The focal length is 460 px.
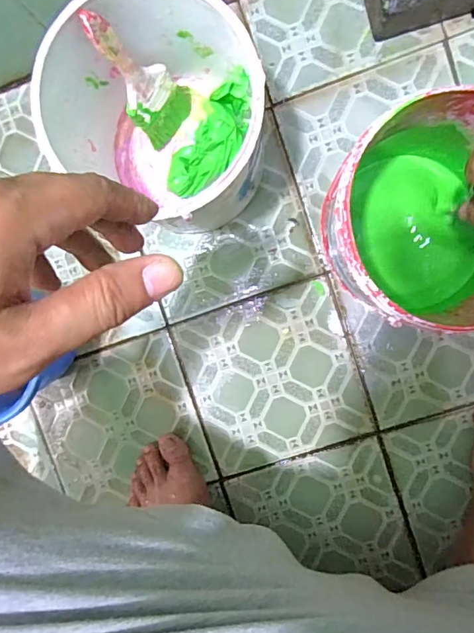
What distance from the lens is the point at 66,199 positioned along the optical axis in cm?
17.1

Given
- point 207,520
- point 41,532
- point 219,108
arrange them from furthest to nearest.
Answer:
1. point 219,108
2. point 207,520
3. point 41,532

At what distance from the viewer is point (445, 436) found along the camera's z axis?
1.790ft

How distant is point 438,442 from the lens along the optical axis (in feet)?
1.795

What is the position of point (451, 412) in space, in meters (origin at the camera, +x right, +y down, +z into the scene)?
(0.258, 0.116, 0.542)

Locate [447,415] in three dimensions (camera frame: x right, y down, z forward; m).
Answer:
(0.254, 0.120, 0.543)

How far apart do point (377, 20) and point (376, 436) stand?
0.470 metres

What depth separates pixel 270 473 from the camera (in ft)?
1.879

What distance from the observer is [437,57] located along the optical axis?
51.7 centimetres

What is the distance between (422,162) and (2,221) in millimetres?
477

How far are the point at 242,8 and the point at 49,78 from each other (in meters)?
0.266

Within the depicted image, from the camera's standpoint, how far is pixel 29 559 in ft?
0.867

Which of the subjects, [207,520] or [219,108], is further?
[219,108]

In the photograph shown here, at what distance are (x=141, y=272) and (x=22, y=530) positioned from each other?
196 mm

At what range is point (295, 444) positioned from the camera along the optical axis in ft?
1.859

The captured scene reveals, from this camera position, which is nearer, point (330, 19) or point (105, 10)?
point (105, 10)

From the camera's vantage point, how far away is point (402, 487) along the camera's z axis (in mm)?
557

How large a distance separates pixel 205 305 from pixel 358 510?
0.318 metres

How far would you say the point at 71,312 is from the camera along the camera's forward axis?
16.1 cm

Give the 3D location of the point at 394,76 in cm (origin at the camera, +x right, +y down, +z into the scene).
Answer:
(18.1, -27.5, 52.6)

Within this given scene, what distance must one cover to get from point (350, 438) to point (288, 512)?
0.126 meters

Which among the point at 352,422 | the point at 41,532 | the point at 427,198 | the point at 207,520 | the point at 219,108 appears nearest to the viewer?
the point at 41,532

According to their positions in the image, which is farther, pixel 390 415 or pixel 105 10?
pixel 390 415
